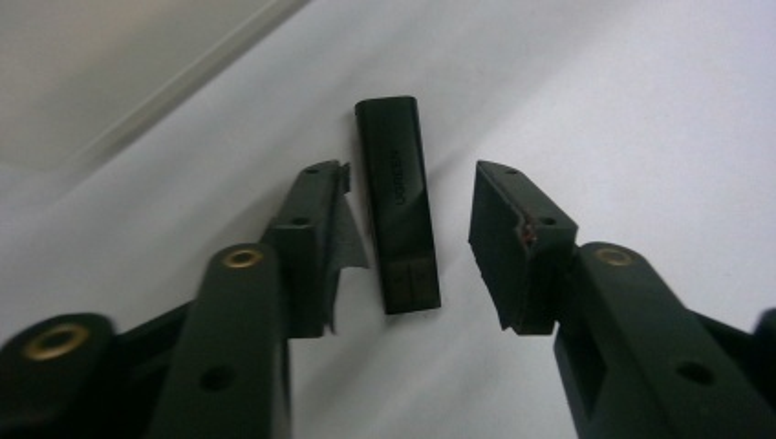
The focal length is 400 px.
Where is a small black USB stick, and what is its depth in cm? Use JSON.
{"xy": [387, 114], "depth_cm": 11.4}
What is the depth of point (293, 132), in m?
0.12
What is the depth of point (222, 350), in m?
0.05
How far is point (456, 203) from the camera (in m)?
0.12
